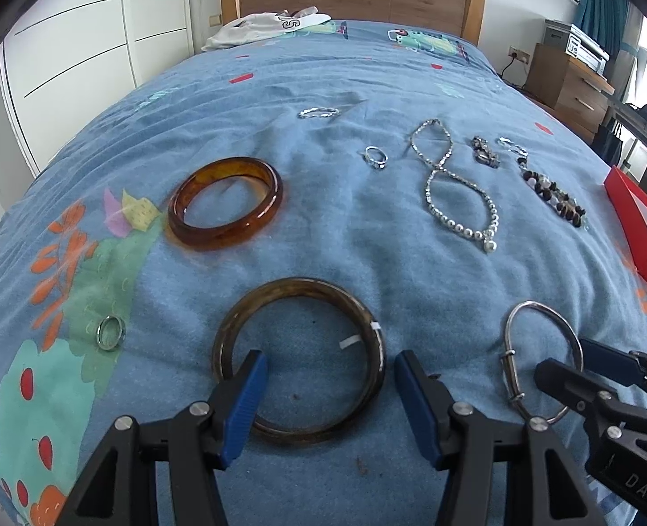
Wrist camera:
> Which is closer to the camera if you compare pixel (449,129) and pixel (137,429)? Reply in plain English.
From the camera's viewpoint, the closer of pixel (449,129) and pixel (137,429) is pixel (137,429).
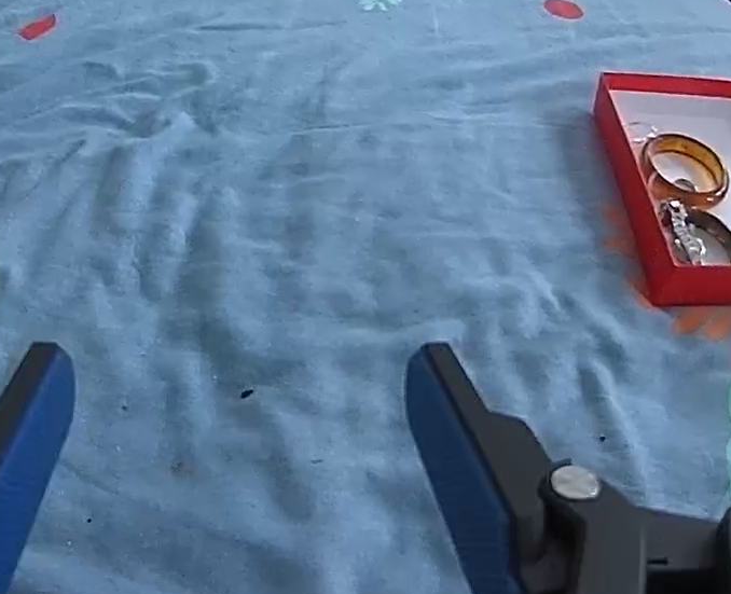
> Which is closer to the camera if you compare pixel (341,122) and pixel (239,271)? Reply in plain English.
From the camera's viewpoint, the closer of pixel (341,122) and pixel (239,271) is pixel (239,271).
